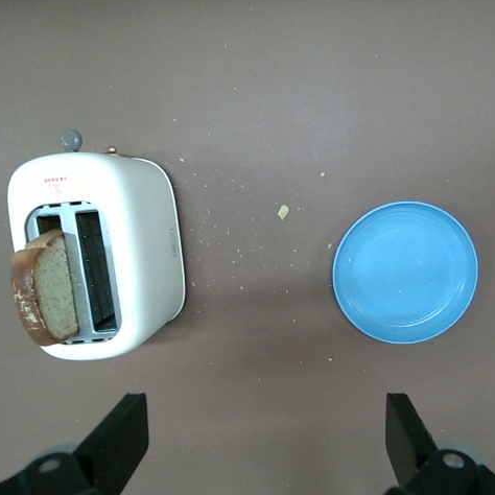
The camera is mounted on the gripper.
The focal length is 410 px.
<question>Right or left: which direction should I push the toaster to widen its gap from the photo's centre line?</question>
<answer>left</answer>
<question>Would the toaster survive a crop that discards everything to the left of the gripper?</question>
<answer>no</answer>
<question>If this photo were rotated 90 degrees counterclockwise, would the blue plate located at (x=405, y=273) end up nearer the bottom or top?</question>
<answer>top</answer>
